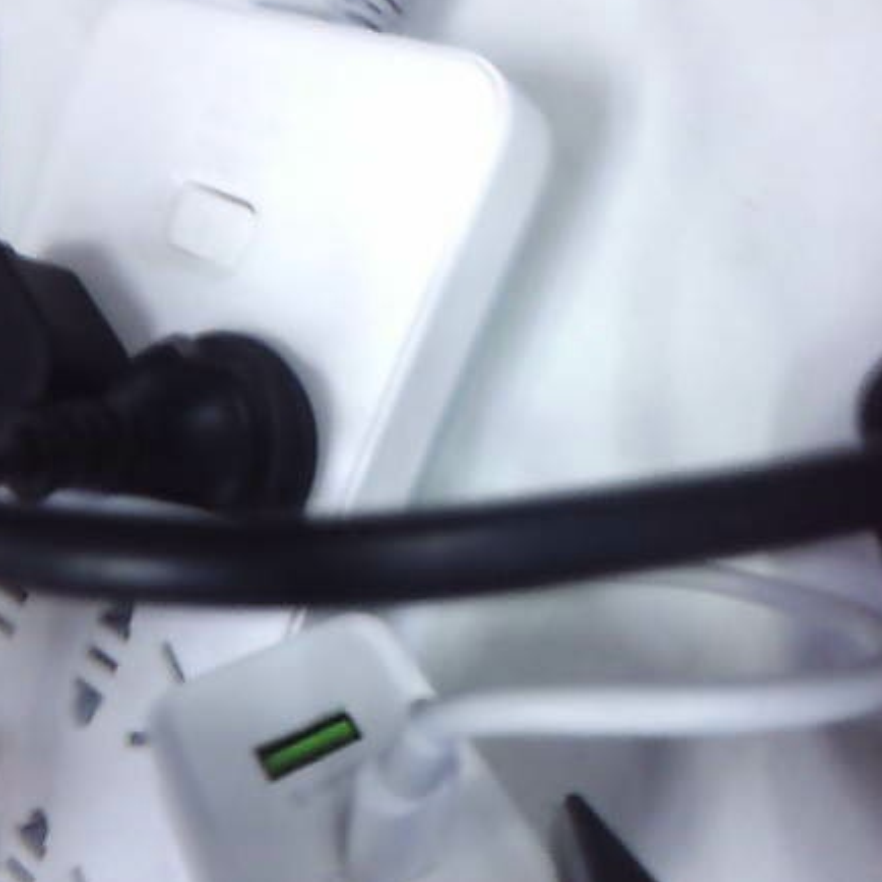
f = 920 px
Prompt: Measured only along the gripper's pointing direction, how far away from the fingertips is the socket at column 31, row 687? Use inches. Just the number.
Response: 2.2

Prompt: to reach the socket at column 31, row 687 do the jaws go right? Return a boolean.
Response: false

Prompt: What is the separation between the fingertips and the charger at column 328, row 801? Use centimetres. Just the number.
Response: 0.6

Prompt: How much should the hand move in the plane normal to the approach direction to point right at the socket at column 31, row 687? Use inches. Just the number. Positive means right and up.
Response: [-2.0, -1.6]

